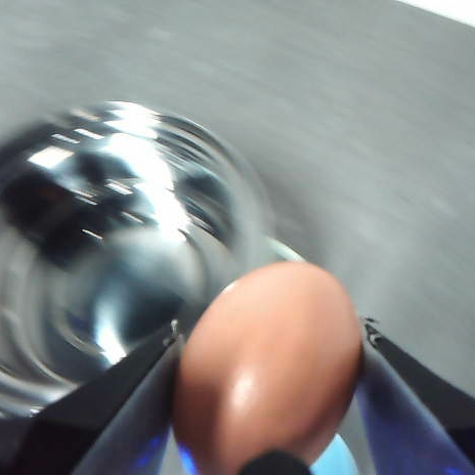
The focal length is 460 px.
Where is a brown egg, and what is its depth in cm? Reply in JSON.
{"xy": [270, 365], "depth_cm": 9.8}
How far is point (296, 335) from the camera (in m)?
0.10
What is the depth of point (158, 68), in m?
0.56
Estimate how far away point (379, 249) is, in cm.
46.3
